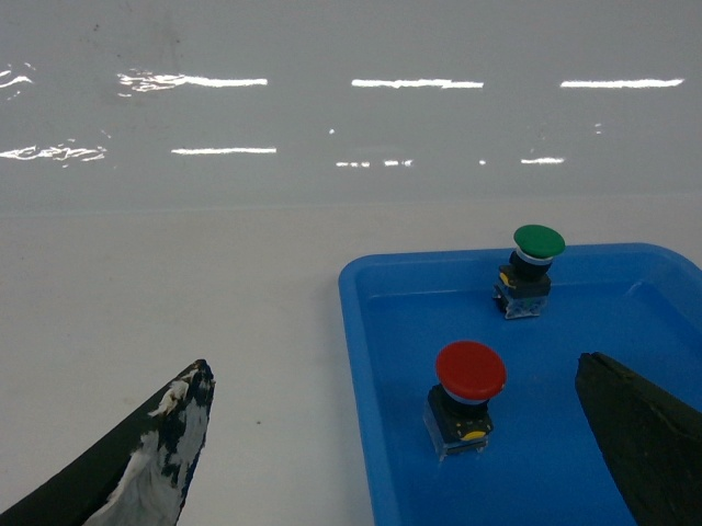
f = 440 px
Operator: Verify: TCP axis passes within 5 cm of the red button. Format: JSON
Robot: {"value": false}
